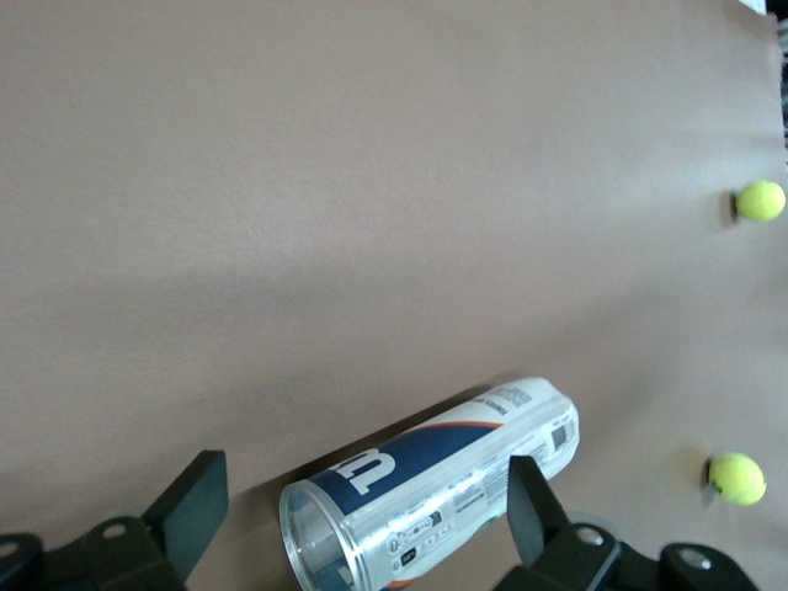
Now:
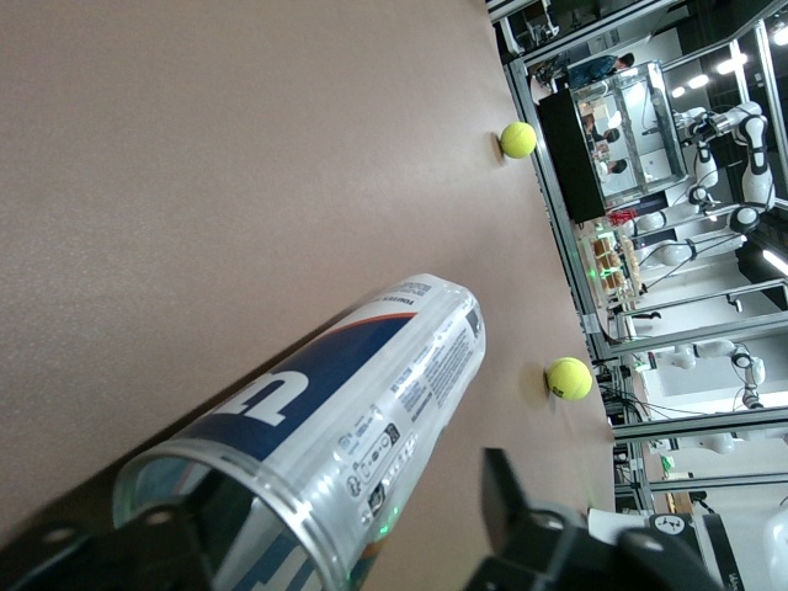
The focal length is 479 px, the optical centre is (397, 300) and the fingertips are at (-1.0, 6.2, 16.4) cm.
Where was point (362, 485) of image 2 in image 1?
[400, 546]
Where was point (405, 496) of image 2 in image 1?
[437, 560]
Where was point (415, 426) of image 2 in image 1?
[458, 516]
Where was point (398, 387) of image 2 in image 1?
[454, 486]
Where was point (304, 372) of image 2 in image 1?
[395, 458]
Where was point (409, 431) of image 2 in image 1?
[450, 519]
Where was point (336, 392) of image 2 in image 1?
[407, 481]
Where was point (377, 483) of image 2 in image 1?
[411, 547]
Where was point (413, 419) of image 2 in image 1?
[458, 511]
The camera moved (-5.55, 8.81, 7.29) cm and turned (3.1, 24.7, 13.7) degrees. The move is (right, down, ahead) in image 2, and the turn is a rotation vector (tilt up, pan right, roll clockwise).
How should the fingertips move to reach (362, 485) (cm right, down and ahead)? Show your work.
Same point in image 1: (400, 546)
Lens distortion: small
Corrected for the turn = (400, 546) rotated by (-3.1, -24.7, -13.7) degrees = (251, 616)
Disparity in y = 616 - 485 = 131 px
Pixels from centre = 616 - 300 = 316 px
Depth = (focal length · move down - pixels from centre · move ahead) / disparity = (479 · 8.81 - 316 · 7.29) / 131 = (4219.99 - 2303.64) / 131 = 1916.35 / 131 = 14.6 cm
Right of the camera = (x - centre x) · depth / focal length = (362 - 397) · 14.6 / 479 = -1.1 cm
Down from the camera = (y - centre y) · depth / focal length = (485 - 300) · 14.6 / 479 = 5.6 cm
Offset = (right, down, depth) - fingertips = (-1.1, 5.6, 14.6) - (-1.0, 6.2, 16.4) = (-0.1, -0.6, -1.8) cm
Is that point where the fingertips would close? yes
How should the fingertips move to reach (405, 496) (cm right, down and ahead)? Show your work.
Same point in image 1: (437, 560)
Lens distortion: small
Corrected for the turn = (437, 560) rotated by (-3.1, -24.7, -13.7) degrees = (294, 611)
Disparity in y = 611 - 496 = 115 px
Pixels from centre = 611 - 300 = 311 px
Depth = (focal length · move down - pixels from centre · move ahead) / disparity = (479 · 8.81 - 311 · 7.29) / 115 = (4219.99 - 2267.19) / 115 = 1952.8 / 115 = 17.0 cm
Right of the camera = (x - centre x) · depth / focal length = (405 - 397) · 17.0 / 479 = 0.3 cm
Down from the camera = (y - centre y) · depth / focal length = (496 - 300) · 17.0 / 479 = 7.0 cm
Offset = (right, down, depth) - fingertips = (0.3, 7.0, 17.0) - (-1.0, 6.2, 16.4) = (1.3, 0.8, 0.6) cm
Is that point where the fingertips would close? maybe
